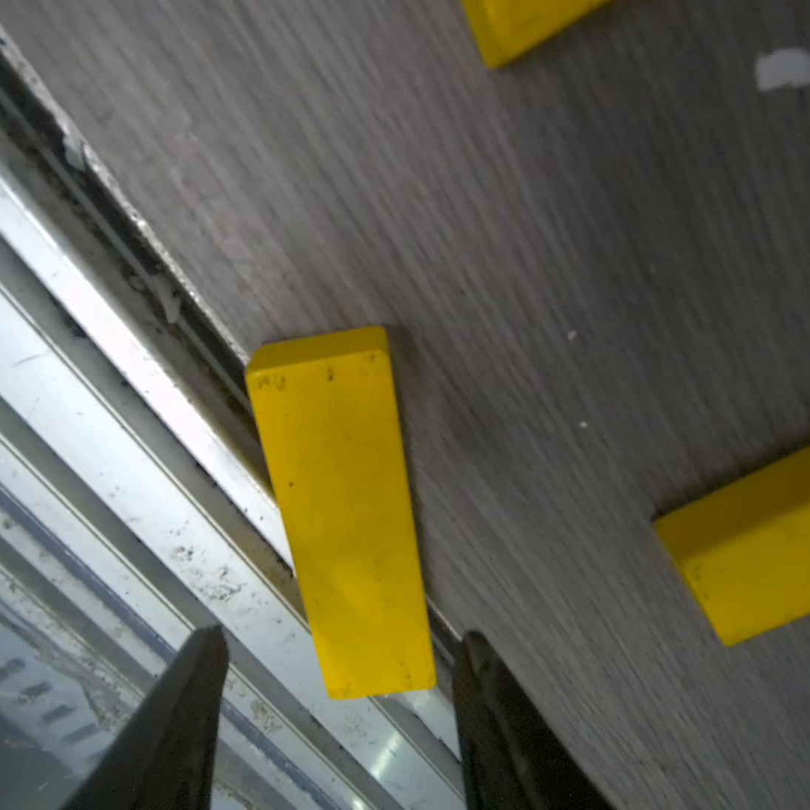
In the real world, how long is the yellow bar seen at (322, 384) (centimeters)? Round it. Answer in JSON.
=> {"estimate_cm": 9}
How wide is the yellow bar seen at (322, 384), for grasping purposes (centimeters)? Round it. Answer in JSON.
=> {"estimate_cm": 3}
